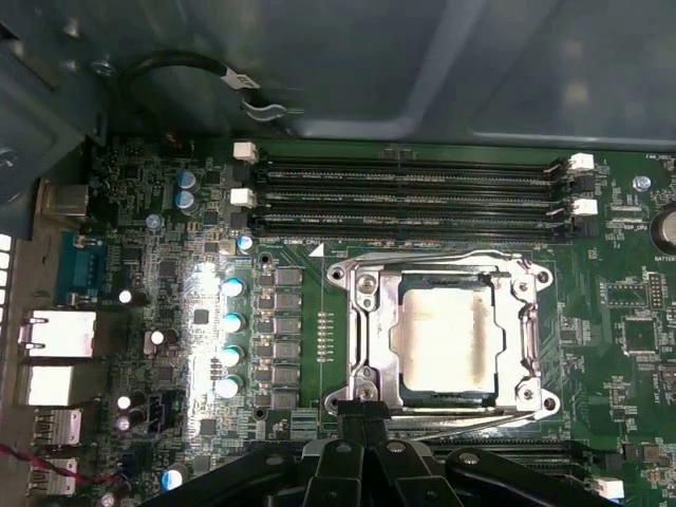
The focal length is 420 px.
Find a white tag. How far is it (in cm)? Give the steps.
Location: (238, 81)
Edge pixels: (224, 76), (255, 88)
Apparent size = sqrt((255 - 224)^2 + (88 - 76)^2) = 33 px
True size ≈ 1.2 cm
Distance from the camera = focal length * true size / apparent size = 420 * 1.2 / 33 = 15.3 cm
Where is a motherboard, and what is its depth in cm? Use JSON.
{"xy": [484, 290], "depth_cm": 18.6}
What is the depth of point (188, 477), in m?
0.174
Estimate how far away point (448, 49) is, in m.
0.137
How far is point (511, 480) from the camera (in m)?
0.099
